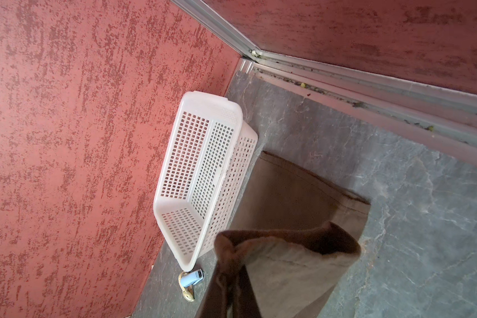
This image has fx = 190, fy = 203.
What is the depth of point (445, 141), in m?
0.230
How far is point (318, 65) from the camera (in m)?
0.401
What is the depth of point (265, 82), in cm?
43.9
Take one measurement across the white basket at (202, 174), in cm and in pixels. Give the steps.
Real span ≈ 35.2 cm
Edge pixels: (176, 259), (225, 98)
Span in pixels = sqrt((225 - 176)^2 + (259 - 98)^2) = 168 px
